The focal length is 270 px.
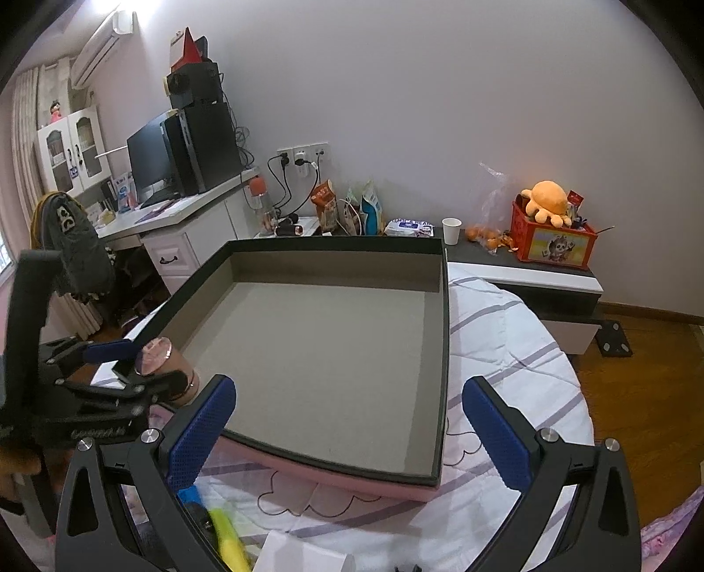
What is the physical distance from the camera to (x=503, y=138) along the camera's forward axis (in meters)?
0.77

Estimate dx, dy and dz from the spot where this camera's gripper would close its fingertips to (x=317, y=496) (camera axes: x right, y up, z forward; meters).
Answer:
(-0.021, -0.094, 0.018)

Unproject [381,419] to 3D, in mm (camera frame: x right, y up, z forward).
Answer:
(25, -87, 186)

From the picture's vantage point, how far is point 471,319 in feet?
0.82

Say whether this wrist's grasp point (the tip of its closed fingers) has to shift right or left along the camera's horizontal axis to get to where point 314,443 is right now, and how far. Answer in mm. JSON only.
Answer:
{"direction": "left", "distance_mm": 25}

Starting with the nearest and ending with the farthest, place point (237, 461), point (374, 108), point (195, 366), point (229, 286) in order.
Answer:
1. point (237, 461)
2. point (195, 366)
3. point (229, 286)
4. point (374, 108)

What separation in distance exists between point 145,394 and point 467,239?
1.09m

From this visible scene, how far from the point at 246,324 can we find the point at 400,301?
17.2 centimetres

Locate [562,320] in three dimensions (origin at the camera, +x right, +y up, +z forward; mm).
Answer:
(791, -70, 768)

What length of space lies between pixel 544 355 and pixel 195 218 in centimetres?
104.1

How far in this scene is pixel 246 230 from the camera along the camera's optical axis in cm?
113.7

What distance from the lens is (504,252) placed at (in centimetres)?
89.3

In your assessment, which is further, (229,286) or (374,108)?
(374,108)

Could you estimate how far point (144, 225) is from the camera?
2.682ft

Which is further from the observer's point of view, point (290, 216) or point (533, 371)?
point (290, 216)

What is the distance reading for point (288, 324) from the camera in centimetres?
28.2

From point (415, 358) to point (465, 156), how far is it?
97.0cm

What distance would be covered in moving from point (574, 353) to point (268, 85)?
1753mm

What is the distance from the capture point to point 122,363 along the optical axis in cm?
19.0

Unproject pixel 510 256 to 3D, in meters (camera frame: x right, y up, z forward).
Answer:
(0.606, 0.168, 0.872)

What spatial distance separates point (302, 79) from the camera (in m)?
0.83

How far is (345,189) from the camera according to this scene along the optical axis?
1111 millimetres

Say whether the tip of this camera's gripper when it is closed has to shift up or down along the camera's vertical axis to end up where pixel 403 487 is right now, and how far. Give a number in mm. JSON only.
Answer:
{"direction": "down", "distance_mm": 57}

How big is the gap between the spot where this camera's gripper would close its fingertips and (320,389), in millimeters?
95

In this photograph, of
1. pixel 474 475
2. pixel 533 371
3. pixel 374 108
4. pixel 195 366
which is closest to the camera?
pixel 474 475

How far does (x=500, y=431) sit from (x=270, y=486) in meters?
0.16

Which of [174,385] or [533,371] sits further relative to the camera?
[533,371]
